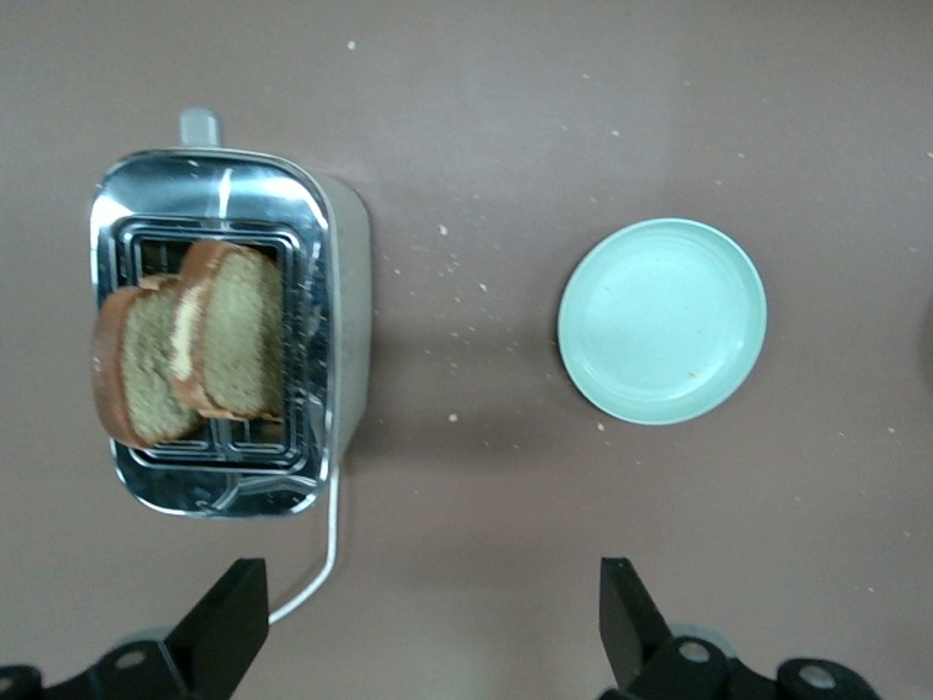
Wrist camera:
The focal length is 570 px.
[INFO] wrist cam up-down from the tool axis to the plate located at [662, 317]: Up 2.6 in.
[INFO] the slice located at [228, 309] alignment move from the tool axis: Left 5.2 in and up 2.9 in.
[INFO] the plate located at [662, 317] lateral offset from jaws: Right 7.7 in.
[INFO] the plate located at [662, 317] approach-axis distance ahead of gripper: 15.6 in.
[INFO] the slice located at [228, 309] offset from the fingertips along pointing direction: 6.8 in.
